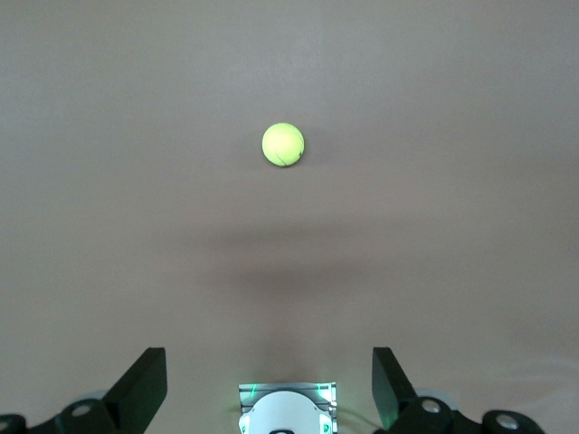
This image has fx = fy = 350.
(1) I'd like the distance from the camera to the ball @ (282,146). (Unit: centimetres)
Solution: Approximately 53.1 centimetres.
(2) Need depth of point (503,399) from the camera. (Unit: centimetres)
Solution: Approximately 69.4 centimetres.
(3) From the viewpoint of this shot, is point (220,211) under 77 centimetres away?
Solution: Yes.
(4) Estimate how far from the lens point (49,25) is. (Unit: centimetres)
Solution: Approximately 54.2 centimetres.
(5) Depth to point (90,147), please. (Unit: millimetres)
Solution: Approximately 586 millimetres.
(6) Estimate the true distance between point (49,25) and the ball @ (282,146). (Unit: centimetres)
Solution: Approximately 41.0 centimetres.
